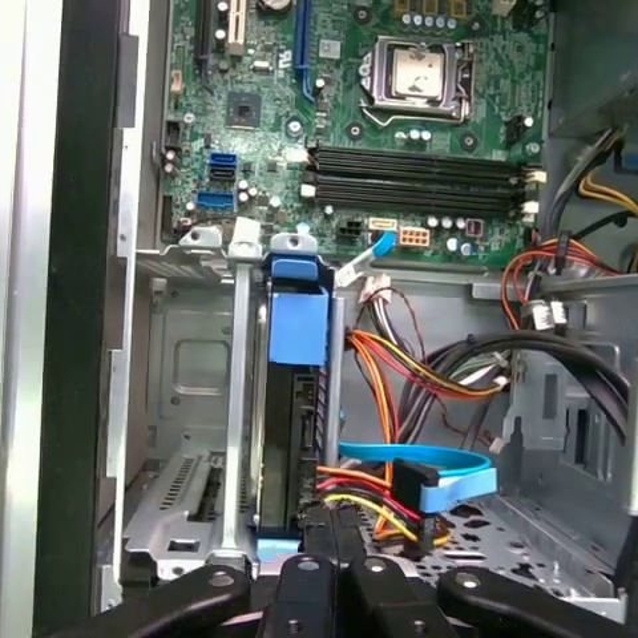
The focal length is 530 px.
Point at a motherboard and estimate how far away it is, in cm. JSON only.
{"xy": [340, 120], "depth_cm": 34.0}
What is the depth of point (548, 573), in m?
0.241
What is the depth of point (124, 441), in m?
0.185
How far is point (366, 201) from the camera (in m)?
0.336
